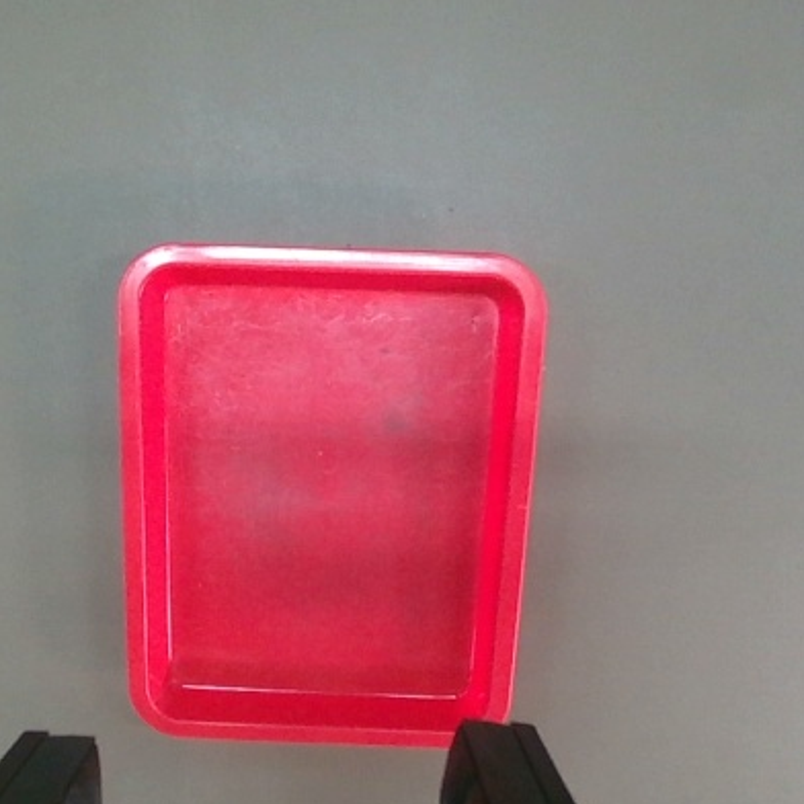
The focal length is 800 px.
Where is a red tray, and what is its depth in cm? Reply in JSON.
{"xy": [331, 407], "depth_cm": 52.9}
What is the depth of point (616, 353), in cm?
51.8
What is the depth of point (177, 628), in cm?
56.7
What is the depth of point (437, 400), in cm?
52.6
